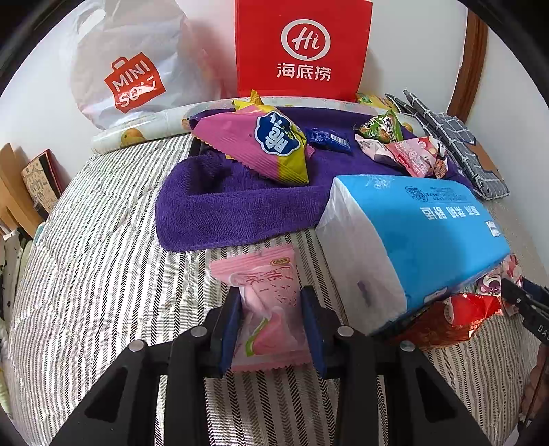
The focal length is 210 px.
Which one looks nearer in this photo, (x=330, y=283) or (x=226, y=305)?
(x=226, y=305)

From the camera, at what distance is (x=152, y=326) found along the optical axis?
10.9cm

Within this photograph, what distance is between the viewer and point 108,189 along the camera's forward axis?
19.8 centimetres

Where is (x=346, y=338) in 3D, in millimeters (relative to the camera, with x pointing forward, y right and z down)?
(71, 29, 39)

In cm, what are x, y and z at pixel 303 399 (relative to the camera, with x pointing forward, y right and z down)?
(8.6, 1.7, 8.4)

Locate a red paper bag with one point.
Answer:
(302, 47)

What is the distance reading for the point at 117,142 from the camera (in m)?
0.245

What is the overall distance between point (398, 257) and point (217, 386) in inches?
4.32

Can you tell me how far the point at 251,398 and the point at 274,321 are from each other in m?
0.045

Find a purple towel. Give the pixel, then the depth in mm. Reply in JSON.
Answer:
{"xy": [223, 205], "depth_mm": 128}

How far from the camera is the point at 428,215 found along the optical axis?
0.304 feet

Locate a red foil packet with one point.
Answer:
(456, 315)

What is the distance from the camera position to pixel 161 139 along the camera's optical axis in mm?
278

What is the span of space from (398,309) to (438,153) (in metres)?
0.237

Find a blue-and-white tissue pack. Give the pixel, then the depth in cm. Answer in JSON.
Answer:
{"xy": [411, 240], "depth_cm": 8.3}

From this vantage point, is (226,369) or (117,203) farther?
(117,203)

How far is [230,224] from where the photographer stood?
0.447 feet

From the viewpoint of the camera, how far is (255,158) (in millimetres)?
147

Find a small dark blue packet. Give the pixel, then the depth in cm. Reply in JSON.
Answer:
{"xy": [327, 138], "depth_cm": 23.0}

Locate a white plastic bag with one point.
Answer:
(134, 69)

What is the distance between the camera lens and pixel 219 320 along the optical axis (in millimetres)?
86

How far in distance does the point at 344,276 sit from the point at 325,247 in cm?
3.0

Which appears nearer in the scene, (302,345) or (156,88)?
(302,345)
